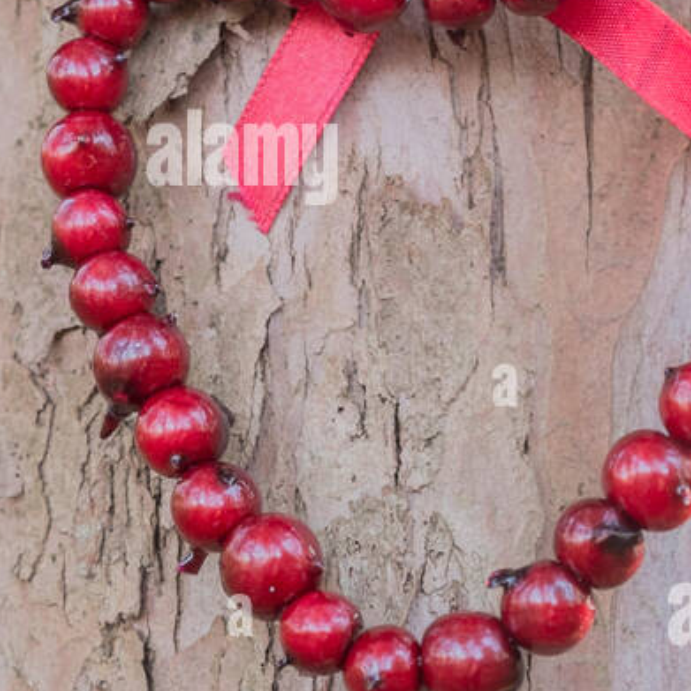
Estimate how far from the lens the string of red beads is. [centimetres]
31.8

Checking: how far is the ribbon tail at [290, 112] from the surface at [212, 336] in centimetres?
3.3

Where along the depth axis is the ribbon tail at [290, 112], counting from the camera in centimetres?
32.5

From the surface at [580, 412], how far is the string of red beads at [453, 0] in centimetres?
5.7

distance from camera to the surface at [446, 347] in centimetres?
32.0

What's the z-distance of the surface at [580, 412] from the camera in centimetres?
31.9

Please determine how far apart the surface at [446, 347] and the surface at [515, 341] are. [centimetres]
0.9

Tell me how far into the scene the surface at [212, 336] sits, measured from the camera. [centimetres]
32.8

